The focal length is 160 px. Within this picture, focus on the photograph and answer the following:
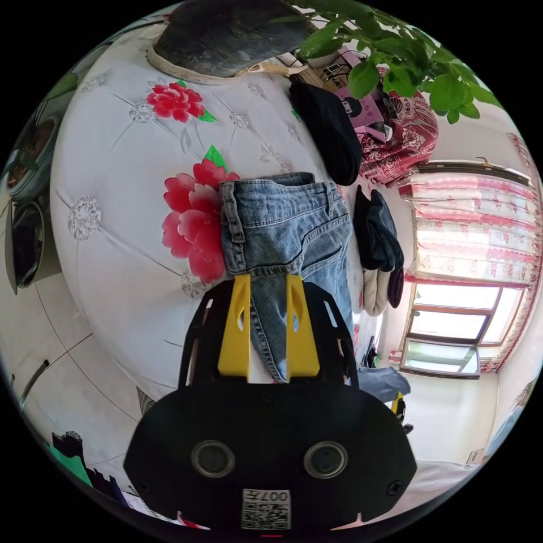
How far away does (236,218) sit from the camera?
137 millimetres

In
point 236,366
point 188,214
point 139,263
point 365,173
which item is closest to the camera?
point 236,366

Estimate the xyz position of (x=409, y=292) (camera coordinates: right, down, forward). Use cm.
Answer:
(159.4, 19.1, 143.6)

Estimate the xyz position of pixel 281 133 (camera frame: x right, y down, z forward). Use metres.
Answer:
(0.015, -0.238, 0.201)

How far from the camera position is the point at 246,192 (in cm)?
13.3

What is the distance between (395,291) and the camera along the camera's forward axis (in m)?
0.590

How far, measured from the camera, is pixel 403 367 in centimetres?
154.0

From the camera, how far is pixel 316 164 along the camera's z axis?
0.938 feet

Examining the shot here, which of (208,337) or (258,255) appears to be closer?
(208,337)

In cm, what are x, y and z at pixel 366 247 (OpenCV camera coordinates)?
(33.5, -10.3, 50.8)

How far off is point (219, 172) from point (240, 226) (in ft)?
0.213

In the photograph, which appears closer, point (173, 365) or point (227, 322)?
point (227, 322)

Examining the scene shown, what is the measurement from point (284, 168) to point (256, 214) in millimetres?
135

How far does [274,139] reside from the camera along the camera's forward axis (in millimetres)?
191

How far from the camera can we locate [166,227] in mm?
105

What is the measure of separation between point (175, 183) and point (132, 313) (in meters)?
0.109

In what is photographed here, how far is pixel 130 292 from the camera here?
0.285ft

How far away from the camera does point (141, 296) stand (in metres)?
0.093

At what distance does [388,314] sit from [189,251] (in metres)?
2.348

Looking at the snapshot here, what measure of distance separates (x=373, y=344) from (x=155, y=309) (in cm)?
143.2

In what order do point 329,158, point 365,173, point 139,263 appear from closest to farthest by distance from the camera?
point 139,263 < point 329,158 < point 365,173

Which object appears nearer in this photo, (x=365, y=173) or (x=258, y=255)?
(x=258, y=255)

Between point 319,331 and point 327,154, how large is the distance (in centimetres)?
38.4
